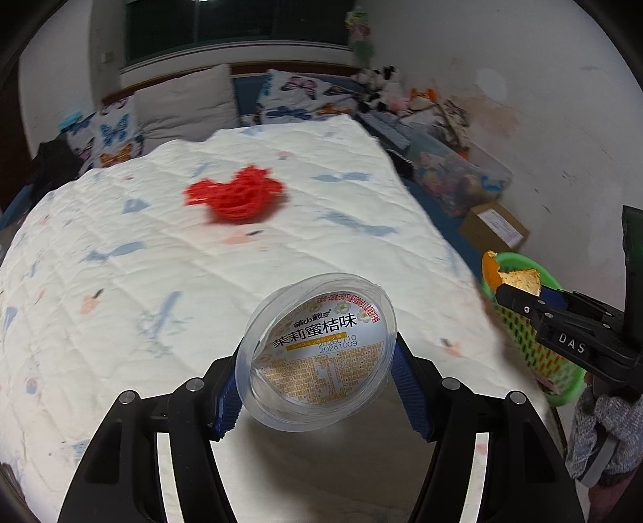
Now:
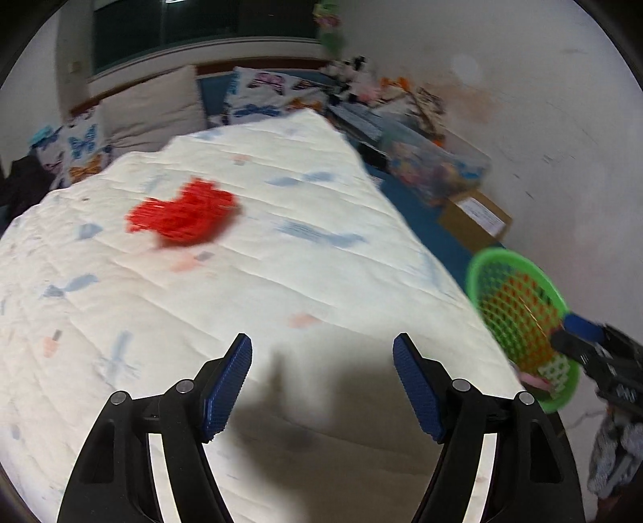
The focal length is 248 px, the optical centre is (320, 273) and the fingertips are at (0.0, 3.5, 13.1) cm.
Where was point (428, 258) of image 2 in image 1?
[450, 251]
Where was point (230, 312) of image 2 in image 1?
[280, 280]
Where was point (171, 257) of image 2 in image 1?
[222, 231]
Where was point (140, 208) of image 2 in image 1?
[195, 186]
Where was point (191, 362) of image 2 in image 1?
[241, 320]
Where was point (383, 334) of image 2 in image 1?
[411, 309]
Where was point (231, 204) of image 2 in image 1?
[279, 192]
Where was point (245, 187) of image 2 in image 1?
[290, 179]
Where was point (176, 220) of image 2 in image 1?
[232, 198]
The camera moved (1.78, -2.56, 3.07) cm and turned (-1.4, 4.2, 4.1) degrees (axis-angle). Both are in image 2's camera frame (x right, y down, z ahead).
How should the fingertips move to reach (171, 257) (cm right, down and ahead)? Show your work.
Same point in image 1: (222, 231)
Lens distortion: too large to triangulate
Depth ≈ 20.2 cm
Right of the camera ≈ -14.0 cm
Down from the camera ≈ -1.6 cm
From the fingertips = (right, down, depth) − fingertips = (-14.0, -1.6, 20.2) − (0.0, 3.5, 13.1) = (-14.0, -5.1, 7.1) cm
Is that point where the fingertips would close? no
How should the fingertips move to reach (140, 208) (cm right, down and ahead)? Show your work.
Same point in image 1: (195, 186)
Lens distortion: too large to triangulate
Depth ≈ 18.2 cm
Right of the camera ≈ -16.9 cm
Down from the camera ≈ -6.1 cm
From the fingertips = (right, down, depth) − fingertips = (-16.9, -6.1, 18.2) − (0.0, 3.5, 13.1) = (-16.9, -9.6, 5.1) cm
Is that point where the fingertips would close? no
